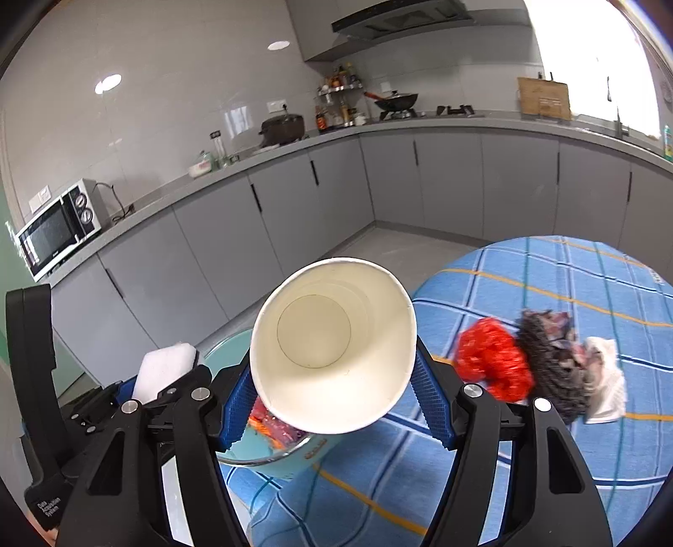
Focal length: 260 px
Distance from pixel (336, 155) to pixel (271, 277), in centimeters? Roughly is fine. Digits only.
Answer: 83
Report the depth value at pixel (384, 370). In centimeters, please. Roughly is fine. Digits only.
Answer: 10
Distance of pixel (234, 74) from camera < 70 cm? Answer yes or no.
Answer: no
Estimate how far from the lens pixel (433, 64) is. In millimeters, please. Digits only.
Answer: 1306
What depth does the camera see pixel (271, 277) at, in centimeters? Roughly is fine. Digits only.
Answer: 139
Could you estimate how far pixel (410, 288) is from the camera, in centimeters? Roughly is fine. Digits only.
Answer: 132
